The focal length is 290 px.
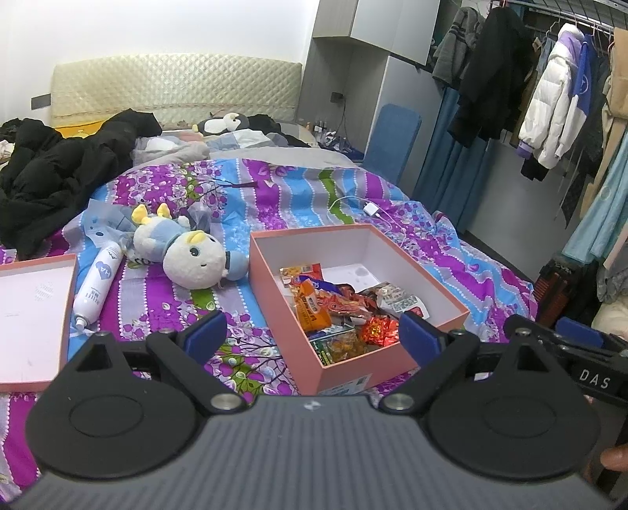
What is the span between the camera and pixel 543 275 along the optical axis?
4.544ft

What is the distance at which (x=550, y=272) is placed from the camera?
4.392 feet

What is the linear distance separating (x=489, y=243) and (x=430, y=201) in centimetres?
69.5

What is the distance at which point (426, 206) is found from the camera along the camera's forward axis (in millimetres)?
2651

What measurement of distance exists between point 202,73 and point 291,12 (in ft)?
2.76

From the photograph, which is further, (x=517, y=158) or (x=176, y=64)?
(x=517, y=158)

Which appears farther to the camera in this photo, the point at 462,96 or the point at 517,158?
the point at 517,158

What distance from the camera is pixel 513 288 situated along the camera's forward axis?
777 mm

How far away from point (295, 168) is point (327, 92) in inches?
62.51

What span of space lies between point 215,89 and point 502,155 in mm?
2293

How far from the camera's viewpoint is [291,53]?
6.295ft

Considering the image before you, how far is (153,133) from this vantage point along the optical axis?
3.553 ft

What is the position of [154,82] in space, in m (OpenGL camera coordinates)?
(-1.052, 1.092, -1.517)

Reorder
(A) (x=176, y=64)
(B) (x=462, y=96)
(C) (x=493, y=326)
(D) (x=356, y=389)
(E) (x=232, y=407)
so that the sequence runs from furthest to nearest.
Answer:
(A) (x=176, y=64), (B) (x=462, y=96), (C) (x=493, y=326), (D) (x=356, y=389), (E) (x=232, y=407)

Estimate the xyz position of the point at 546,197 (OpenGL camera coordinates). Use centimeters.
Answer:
(180.6, 38.1, -172.2)

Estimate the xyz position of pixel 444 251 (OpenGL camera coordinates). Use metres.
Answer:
(0.426, -0.016, -0.890)

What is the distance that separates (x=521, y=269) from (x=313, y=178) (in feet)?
6.78

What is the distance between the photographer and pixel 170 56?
1.48 meters

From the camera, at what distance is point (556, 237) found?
1693 millimetres

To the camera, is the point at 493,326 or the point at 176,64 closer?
the point at 493,326

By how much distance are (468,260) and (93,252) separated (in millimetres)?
1118

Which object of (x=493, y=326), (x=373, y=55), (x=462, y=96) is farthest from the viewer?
(x=373, y=55)

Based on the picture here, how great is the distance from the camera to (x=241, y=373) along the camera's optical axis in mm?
428
